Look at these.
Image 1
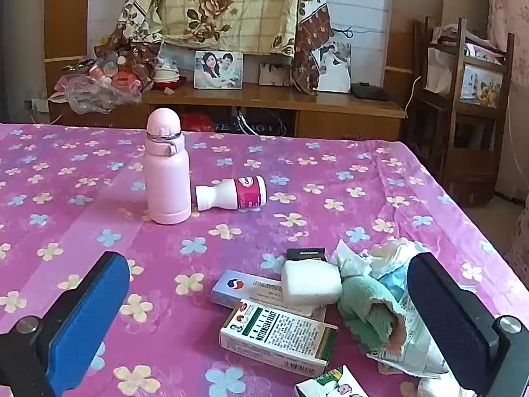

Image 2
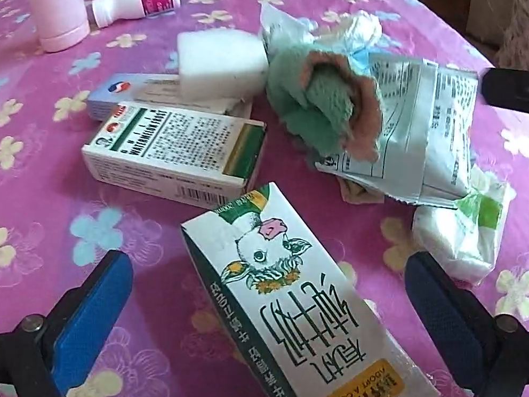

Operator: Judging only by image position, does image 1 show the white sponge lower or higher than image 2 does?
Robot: lower
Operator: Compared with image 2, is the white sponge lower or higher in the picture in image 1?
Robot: lower
